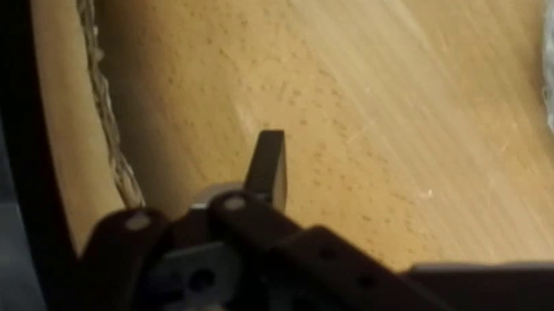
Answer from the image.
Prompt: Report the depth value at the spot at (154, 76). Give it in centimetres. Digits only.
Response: 27.1

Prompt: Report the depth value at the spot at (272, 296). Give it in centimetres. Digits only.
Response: 10.2

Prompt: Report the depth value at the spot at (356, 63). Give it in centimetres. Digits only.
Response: 22.8

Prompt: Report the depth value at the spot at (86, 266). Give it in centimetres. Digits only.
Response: 9.8

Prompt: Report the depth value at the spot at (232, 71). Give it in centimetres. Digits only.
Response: 25.4

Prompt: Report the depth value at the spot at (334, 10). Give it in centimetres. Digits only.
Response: 22.8

